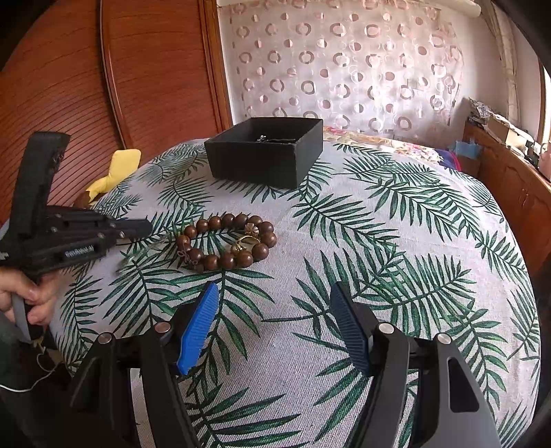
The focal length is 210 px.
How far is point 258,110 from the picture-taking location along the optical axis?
80.23 inches

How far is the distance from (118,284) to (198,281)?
0.093 m

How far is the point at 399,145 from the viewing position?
3.563 feet

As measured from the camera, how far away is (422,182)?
24.0 centimetres

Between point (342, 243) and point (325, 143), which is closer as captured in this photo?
point (342, 243)

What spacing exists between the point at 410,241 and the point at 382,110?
2.009 meters

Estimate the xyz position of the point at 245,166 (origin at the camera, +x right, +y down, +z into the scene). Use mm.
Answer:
(-36, -81, 251)

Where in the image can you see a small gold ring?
(241, 245)

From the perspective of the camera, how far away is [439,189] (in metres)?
0.226

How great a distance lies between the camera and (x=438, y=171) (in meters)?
0.264

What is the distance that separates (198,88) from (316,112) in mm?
1251

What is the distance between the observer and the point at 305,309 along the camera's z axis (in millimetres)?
136

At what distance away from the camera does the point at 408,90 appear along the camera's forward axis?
1303mm

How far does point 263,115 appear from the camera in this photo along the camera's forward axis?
2.062m

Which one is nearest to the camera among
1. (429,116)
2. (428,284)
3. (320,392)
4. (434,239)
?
(320,392)

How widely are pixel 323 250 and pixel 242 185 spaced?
0.146m

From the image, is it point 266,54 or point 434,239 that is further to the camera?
point 266,54

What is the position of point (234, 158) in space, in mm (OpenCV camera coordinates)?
(-49, -91, 248)
